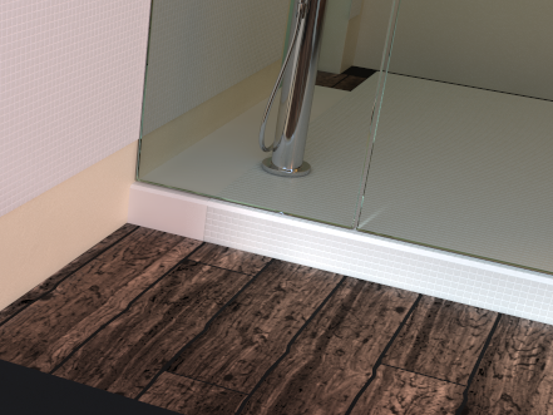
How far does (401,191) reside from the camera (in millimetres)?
2996

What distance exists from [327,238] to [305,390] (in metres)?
0.68

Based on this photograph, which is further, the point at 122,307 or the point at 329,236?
the point at 329,236

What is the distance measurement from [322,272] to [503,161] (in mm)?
584

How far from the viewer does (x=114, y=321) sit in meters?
2.69

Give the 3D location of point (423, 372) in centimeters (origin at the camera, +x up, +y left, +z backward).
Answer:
(-39, -34, -264)

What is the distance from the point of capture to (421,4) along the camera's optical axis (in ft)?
9.21

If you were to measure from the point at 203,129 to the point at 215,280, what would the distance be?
44cm

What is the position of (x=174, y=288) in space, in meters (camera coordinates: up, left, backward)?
(-0.21, 0.27, -2.91)

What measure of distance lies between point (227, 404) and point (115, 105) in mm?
975

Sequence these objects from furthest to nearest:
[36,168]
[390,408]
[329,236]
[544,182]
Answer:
1. [329,236]
2. [544,182]
3. [36,168]
4. [390,408]

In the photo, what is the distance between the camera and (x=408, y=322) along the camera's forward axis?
2884mm

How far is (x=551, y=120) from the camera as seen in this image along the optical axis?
2.80 meters

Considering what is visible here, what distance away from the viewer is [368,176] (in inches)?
119

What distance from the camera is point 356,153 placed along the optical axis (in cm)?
300

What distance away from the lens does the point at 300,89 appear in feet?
9.80

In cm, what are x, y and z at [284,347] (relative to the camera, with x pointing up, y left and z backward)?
(-34, -2, -268)

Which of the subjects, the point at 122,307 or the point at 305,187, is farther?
the point at 305,187

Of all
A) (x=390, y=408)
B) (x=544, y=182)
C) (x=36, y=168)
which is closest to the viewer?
(x=390, y=408)

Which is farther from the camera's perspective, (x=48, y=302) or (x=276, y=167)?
(x=276, y=167)

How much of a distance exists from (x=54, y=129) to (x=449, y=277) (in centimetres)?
112

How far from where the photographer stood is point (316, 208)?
3096 millimetres

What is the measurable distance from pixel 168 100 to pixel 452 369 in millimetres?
1089
